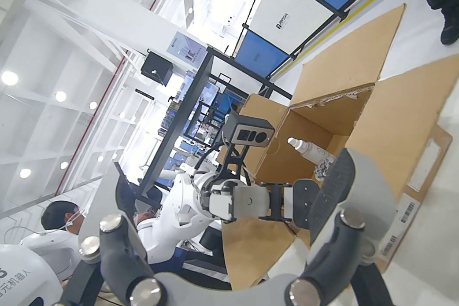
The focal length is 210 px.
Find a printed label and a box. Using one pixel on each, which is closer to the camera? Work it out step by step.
Printed label: pixel (407, 209), depth ≈ 29.2 cm
Box: pixel (340, 105), depth ≈ 38.9 cm
Depths: 29.2 < 38.9
Closer: printed label
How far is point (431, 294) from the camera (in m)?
0.24
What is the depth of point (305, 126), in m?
0.58
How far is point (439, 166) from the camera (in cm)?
29.6
